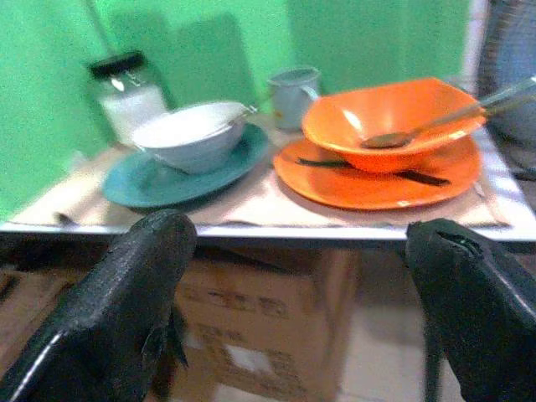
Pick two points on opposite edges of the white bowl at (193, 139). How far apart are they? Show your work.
Real size ~ 12.1 cm
Opposite edges: (146, 150), (243, 129)
Size in pixels = sqrt((243 - 146)**2 + (150 - 129)**2) = 99 px
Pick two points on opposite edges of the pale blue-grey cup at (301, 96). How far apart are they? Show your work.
Real size ~ 6.8 cm
Opposite edges: (273, 102), (318, 94)
Size in pixels = sqrt((318 - 273)**2 + (102 - 94)**2) = 46 px
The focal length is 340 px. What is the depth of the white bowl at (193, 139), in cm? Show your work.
Distance = focal length * real size / size in pixels = 340 * 12.1 / 99 = 41.6 cm
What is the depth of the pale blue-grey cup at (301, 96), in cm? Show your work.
Distance = focal length * real size / size in pixels = 340 * 6.8 / 46 = 50.3 cm
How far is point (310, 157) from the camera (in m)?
0.434
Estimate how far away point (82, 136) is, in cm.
58.7
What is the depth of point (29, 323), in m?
0.559
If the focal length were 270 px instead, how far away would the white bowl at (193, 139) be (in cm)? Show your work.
Distance = focal length * real size / size in pixels = 270 * 12.1 / 99 = 33.0 cm
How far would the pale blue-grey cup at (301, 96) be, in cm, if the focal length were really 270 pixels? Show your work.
Distance = focal length * real size / size in pixels = 270 * 6.8 / 46 = 39.9 cm
